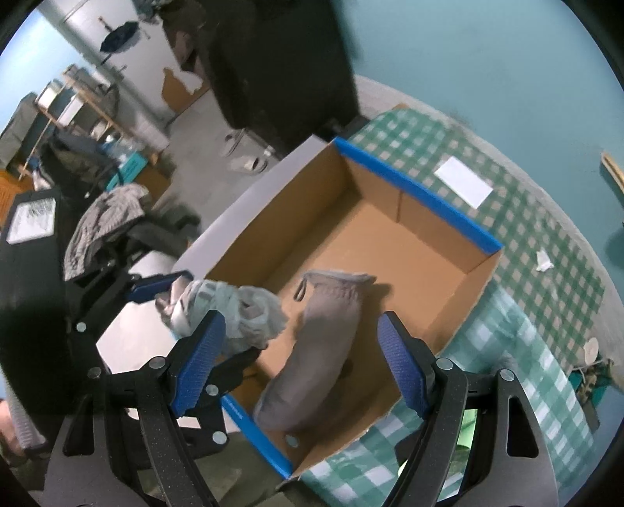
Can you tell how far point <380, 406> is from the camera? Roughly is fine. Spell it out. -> seven inches
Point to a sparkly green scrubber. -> no sparkly green scrubber in view
